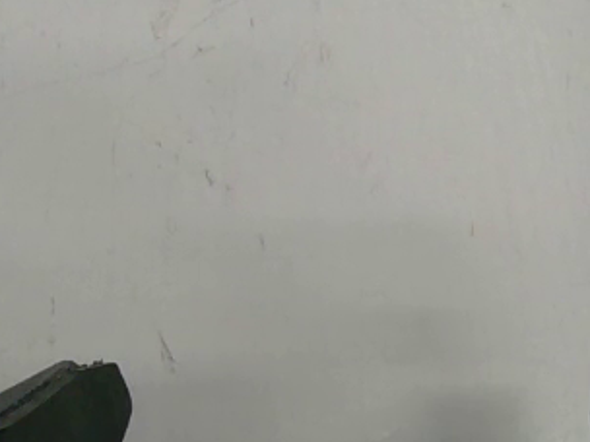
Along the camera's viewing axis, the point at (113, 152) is 0.200 m out.
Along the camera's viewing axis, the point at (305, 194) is 0.195 m out.
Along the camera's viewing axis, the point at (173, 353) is 0.184 m out.
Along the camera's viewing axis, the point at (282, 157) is 0.198 m out.
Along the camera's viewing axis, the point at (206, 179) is 0.197 m out.
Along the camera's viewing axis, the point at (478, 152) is 0.198 m out.
